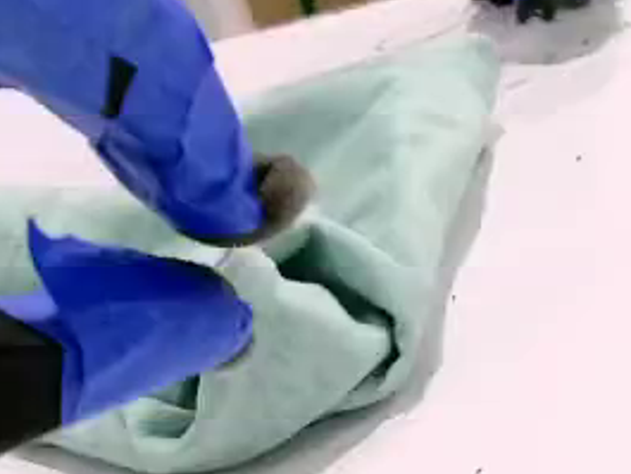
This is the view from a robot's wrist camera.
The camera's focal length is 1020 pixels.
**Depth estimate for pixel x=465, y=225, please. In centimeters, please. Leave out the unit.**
26.0

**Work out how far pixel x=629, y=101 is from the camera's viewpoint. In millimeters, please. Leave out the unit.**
314

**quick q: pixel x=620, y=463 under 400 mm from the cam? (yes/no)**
Yes

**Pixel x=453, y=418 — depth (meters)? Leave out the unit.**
0.177

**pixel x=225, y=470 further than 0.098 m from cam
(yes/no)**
Yes

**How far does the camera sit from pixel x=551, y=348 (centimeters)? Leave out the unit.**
19.0

